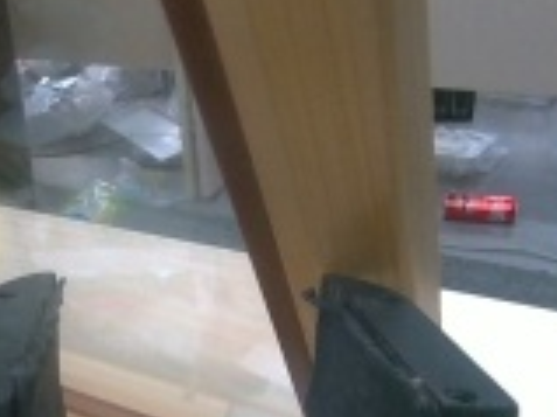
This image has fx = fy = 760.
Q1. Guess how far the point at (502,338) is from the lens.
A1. 39.5 cm

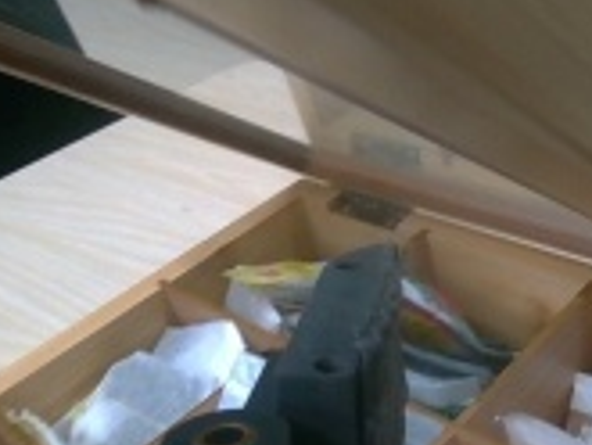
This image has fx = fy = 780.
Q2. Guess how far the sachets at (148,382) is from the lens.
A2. 26.4 cm

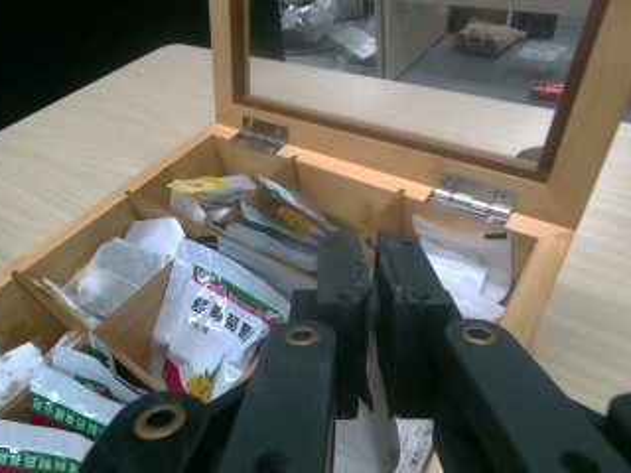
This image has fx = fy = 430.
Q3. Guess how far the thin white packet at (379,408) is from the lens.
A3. 8.9 cm

